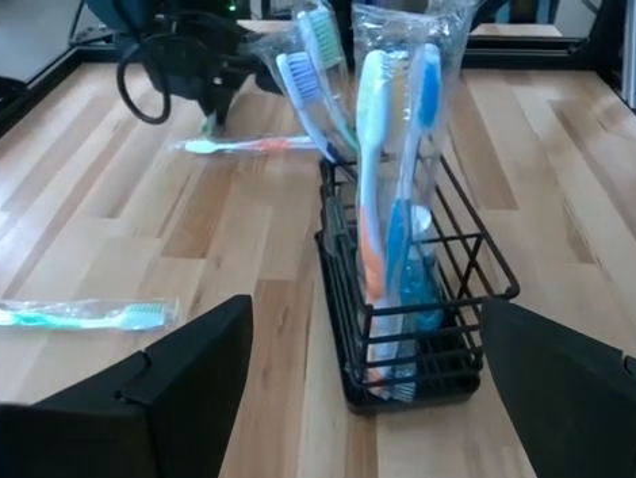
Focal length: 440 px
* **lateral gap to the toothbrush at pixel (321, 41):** Left 0.6 inches.
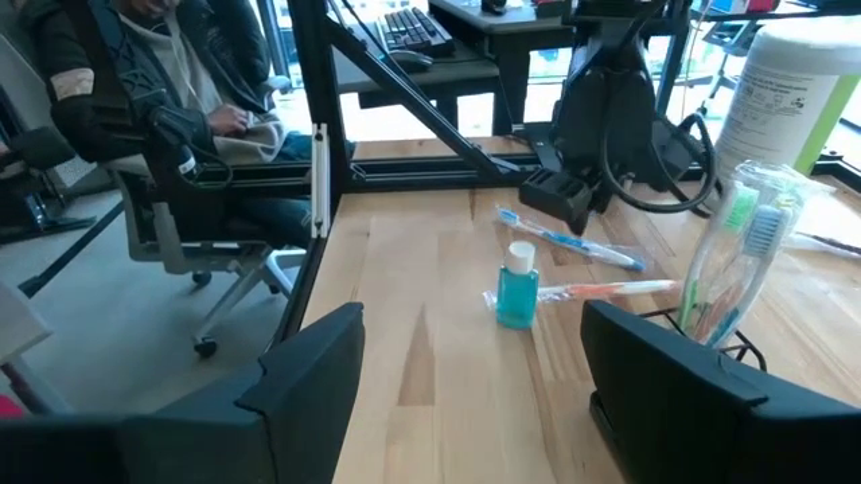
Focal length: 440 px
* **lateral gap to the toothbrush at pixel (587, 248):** Right 6.4 inches.
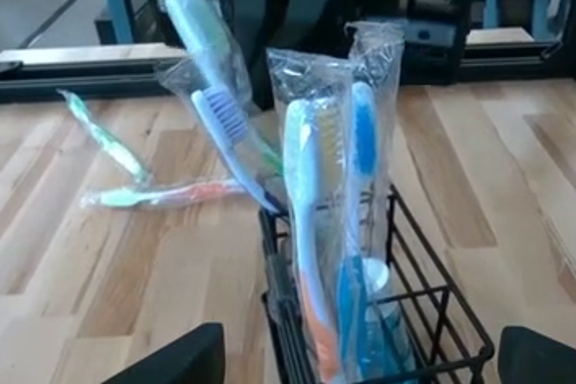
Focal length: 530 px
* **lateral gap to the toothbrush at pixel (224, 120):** Left 1.9 inches.
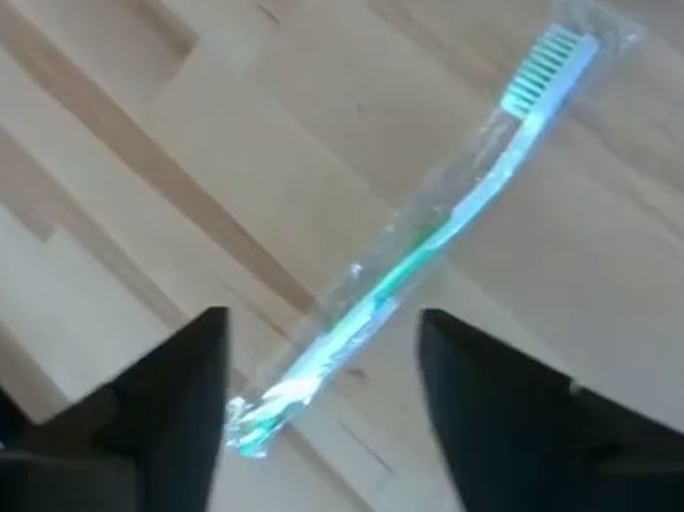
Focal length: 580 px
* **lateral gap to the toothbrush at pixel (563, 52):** Right 2.8 inches.
